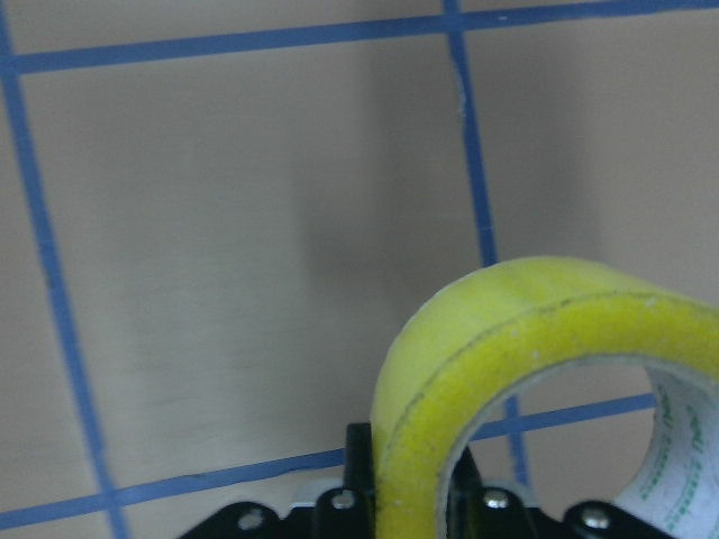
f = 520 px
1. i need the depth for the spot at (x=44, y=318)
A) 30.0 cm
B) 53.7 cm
A
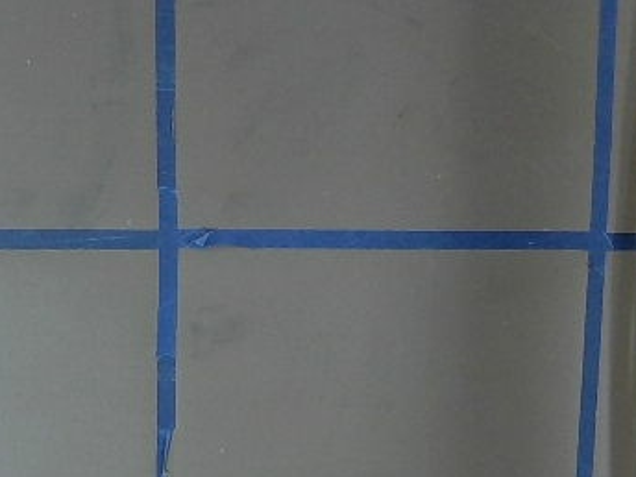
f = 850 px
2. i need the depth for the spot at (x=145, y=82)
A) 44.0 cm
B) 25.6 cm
A
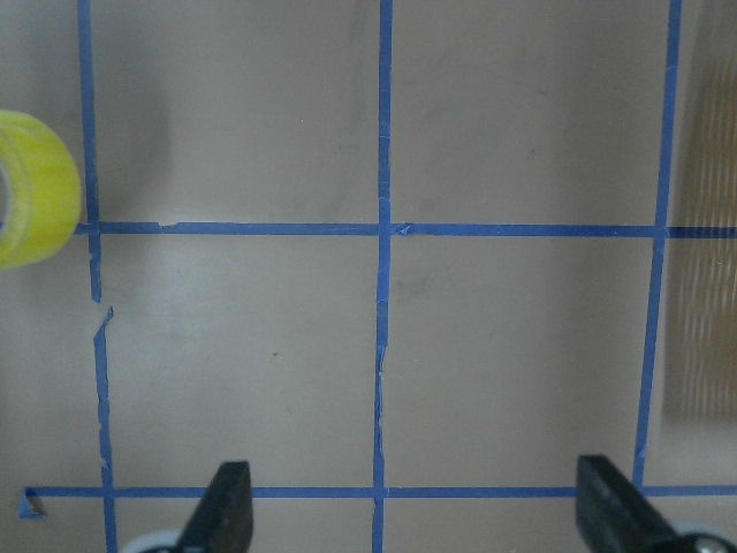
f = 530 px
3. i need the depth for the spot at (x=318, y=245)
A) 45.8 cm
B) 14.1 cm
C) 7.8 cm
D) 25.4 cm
A
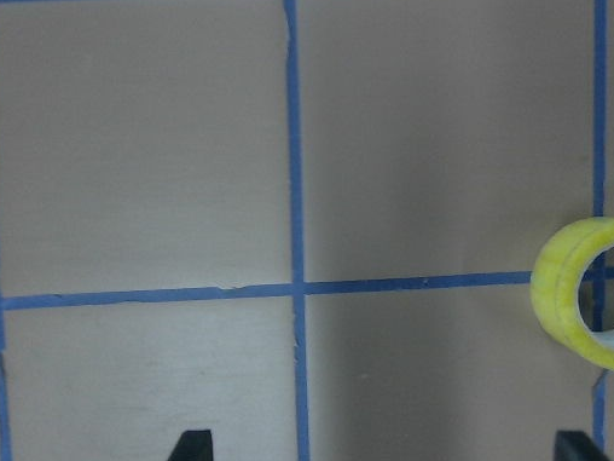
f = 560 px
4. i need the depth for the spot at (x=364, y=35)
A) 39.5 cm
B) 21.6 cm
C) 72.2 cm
A
